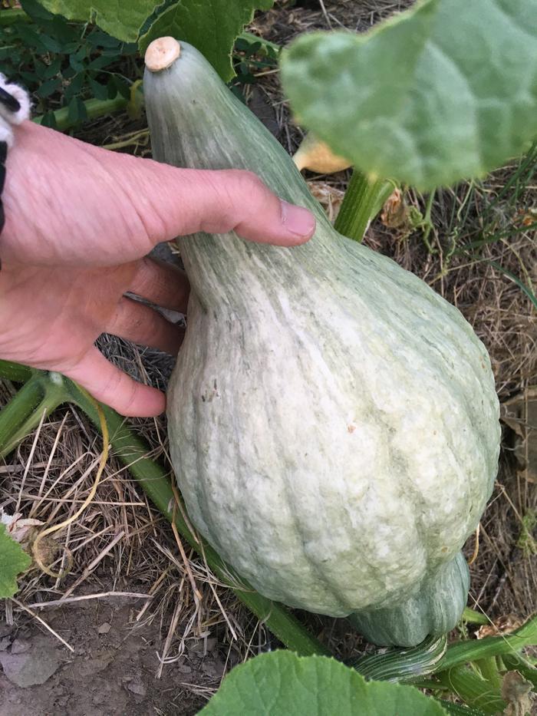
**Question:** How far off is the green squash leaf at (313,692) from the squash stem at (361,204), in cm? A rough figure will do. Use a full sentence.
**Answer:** The distance separating the squash stem at (361,204) and the green squash leaf at (313,692) is roughly 22 centimetres.

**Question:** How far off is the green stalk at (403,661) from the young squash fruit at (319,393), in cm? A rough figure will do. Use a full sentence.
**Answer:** The distance separating the young squash fruit at (319,393) and the green stalk at (403,661) is roughly 16 centimetres.

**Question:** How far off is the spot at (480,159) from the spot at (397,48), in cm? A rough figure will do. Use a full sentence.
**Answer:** The distance separating the spot at (397,48) and the spot at (480,159) is roughly 4 centimetres.

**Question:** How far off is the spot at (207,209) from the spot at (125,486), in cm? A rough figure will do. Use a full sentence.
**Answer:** The distance separating the spot at (125,486) and the spot at (207,209) is roughly 21 centimetres.

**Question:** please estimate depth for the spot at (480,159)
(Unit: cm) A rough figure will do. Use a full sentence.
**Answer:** From where the picture was taken, the spot at (480,159) is about 28 centimetres away.

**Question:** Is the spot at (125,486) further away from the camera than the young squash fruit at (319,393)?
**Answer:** yes

